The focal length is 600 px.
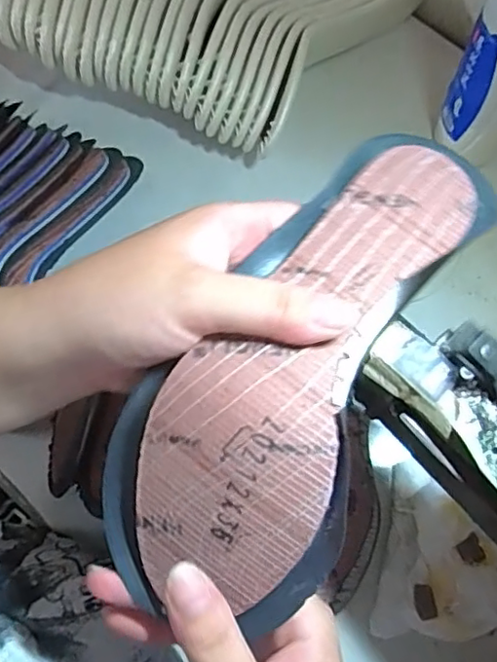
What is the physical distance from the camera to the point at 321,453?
213 millimetres

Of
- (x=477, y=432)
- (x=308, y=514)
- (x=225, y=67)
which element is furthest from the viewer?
(x=225, y=67)

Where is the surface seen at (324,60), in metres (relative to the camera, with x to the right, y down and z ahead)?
(0.066, -0.232, 0.531)

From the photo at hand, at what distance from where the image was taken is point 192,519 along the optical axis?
0.231 meters

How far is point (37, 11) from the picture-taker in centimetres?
48.1

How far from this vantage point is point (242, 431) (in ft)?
0.720

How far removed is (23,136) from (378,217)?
33.6cm

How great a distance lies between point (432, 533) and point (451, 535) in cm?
1.3

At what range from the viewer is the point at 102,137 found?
51.2 centimetres

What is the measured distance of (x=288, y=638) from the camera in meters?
0.223

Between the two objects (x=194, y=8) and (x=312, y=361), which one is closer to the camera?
(x=312, y=361)

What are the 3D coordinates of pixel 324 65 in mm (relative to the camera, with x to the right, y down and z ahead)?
(66, -228, 532)

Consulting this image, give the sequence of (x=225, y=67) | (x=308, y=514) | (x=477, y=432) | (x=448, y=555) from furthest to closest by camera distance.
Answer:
(x=225, y=67)
(x=448, y=555)
(x=477, y=432)
(x=308, y=514)

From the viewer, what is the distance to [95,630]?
0.324 metres

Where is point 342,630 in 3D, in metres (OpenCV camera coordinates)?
(0.063, 0.203, 0.384)

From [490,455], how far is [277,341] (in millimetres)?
103

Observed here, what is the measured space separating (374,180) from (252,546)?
16.1cm

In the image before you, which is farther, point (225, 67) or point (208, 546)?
point (225, 67)

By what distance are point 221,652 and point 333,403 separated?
0.320 feet

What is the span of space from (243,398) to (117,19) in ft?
1.222

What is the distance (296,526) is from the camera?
0.707ft

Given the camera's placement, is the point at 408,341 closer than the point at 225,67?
Yes

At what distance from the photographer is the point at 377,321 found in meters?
0.236
